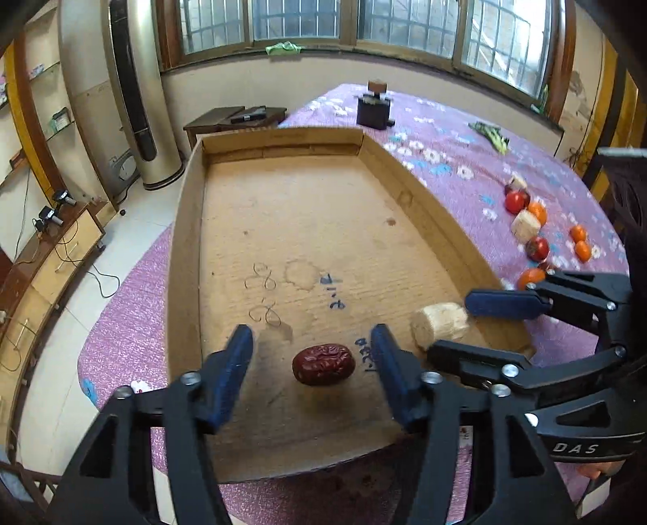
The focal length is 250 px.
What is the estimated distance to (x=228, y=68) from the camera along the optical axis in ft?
3.844

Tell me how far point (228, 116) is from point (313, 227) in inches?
56.51

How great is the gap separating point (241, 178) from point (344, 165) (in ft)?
0.405

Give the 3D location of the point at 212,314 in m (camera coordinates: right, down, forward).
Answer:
(-0.063, 0.031, 0.148)

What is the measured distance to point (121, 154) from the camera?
141.6cm

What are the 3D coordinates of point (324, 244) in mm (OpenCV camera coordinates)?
(10, -16, 193)

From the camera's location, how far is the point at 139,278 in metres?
0.175

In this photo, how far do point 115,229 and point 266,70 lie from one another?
145.0 cm

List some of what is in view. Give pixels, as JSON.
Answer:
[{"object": "windows", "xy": [364, 20]}]

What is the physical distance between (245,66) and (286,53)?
304mm

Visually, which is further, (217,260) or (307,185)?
(307,185)

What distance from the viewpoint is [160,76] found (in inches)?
48.68

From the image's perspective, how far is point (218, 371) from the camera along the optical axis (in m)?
0.082

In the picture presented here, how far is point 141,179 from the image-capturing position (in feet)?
5.622

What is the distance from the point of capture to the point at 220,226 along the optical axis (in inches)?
7.79

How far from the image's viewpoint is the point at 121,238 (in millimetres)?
1284

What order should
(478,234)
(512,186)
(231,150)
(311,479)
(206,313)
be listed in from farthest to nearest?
(512,186) > (231,150) > (478,234) > (206,313) > (311,479)

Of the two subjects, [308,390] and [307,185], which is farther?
[307,185]
